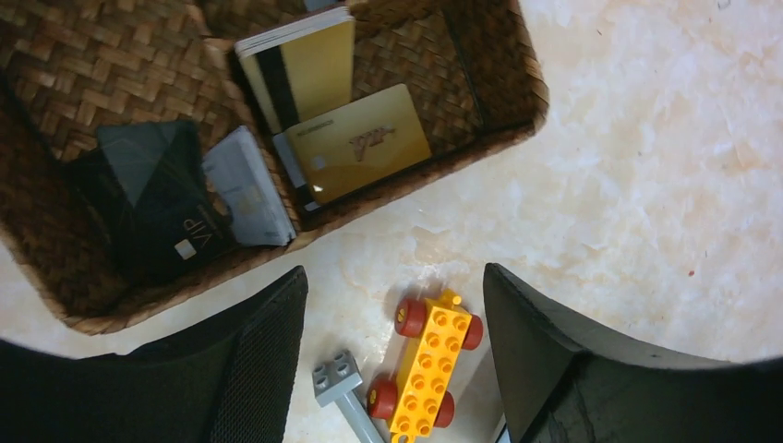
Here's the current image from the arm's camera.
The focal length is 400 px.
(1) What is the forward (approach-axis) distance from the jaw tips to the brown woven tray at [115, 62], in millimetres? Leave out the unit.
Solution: 138
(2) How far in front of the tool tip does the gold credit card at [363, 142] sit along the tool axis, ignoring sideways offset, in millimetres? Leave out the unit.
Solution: 136
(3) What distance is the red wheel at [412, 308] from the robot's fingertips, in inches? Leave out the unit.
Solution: 5
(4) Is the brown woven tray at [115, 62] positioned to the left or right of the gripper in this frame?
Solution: left
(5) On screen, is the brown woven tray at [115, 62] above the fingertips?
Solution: yes
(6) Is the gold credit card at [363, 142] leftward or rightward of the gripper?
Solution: left
